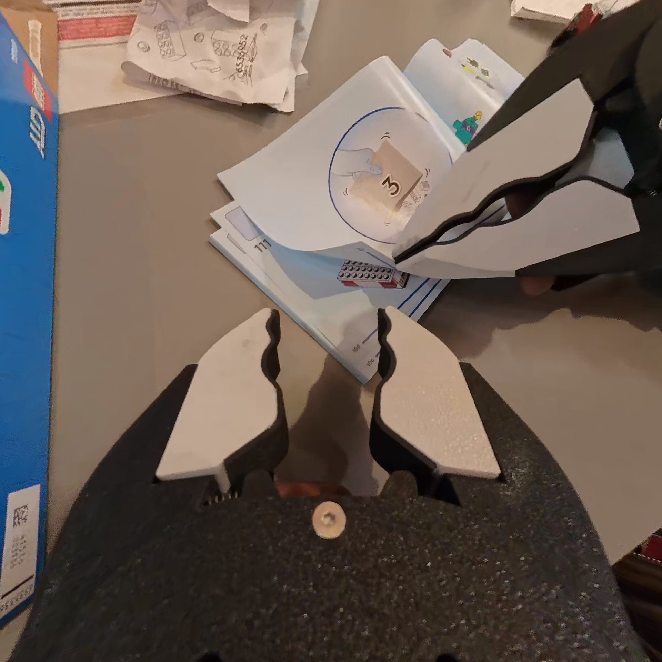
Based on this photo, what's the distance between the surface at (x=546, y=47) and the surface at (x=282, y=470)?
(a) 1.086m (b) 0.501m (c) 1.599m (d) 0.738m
b
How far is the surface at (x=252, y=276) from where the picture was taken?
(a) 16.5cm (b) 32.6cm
a
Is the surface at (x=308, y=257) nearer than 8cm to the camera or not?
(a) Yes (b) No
b
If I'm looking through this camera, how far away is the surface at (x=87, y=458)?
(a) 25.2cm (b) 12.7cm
b
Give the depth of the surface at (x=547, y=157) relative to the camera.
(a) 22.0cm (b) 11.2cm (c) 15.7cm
b
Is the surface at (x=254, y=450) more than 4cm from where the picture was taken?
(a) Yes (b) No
a
